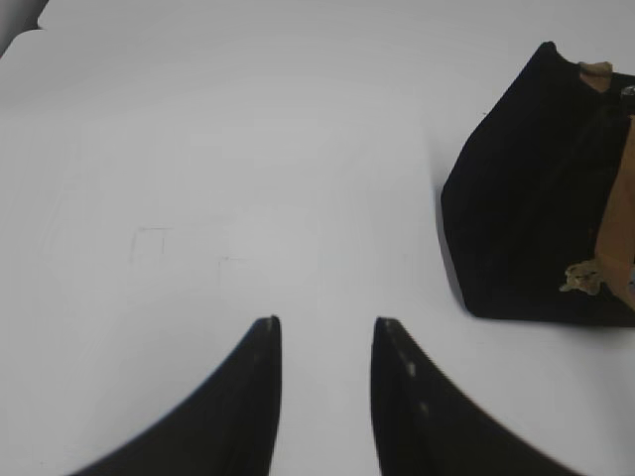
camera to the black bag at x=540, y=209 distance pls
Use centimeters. 35.8 cm.
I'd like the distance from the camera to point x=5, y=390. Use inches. 13.8 in.
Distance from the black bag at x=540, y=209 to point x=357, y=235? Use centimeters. 17.5 cm.
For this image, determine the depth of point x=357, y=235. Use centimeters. 48.0 cm.
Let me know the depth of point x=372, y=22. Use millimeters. 737 mm.
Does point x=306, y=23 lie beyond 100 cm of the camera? No.
